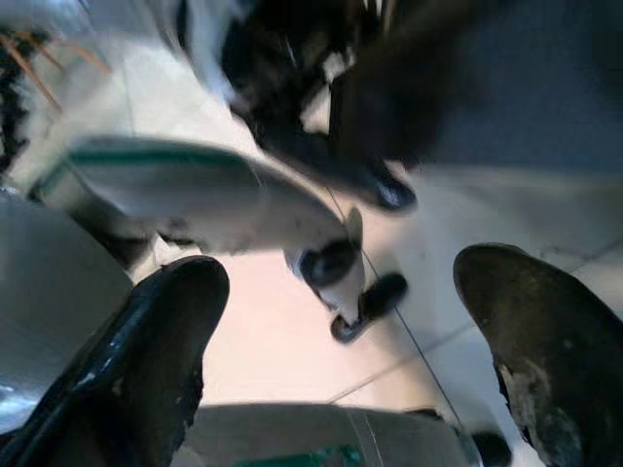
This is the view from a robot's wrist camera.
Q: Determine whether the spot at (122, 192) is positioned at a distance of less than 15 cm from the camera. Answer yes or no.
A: no
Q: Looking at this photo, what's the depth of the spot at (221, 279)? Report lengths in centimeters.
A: 10 cm
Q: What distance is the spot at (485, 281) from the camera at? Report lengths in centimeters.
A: 9 cm
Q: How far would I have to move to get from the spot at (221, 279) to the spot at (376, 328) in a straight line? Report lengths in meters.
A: 0.69 m
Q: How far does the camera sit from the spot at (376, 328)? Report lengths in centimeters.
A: 75 cm
